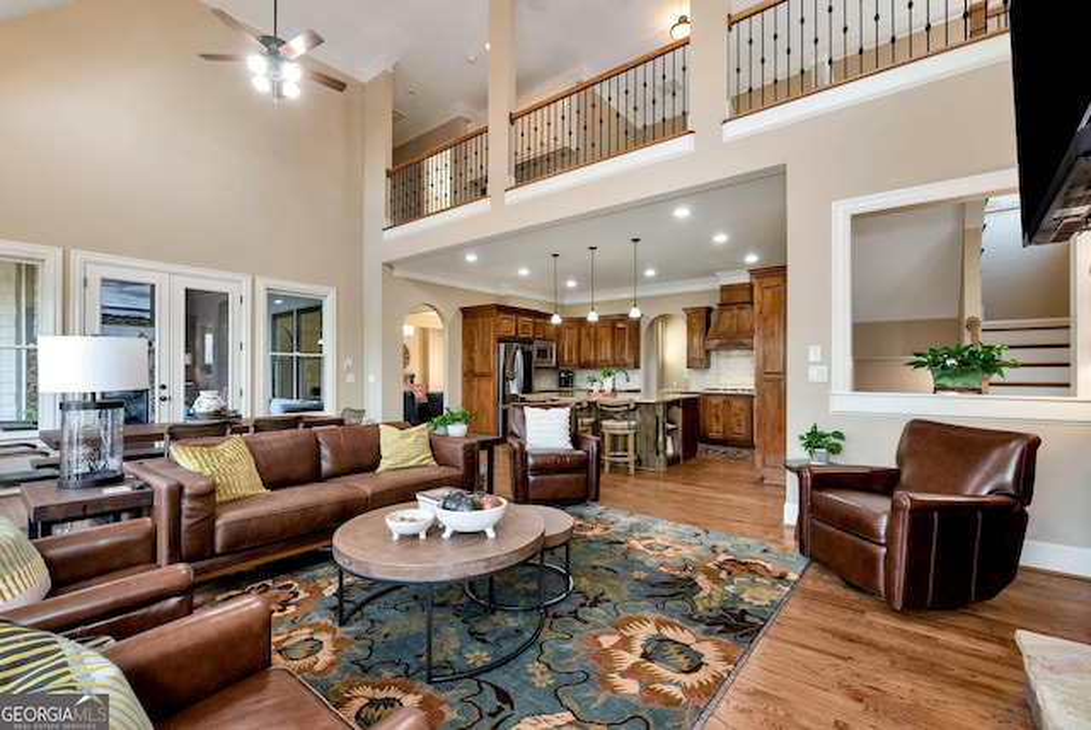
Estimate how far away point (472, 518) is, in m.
2.219
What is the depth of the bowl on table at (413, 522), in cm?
222.5
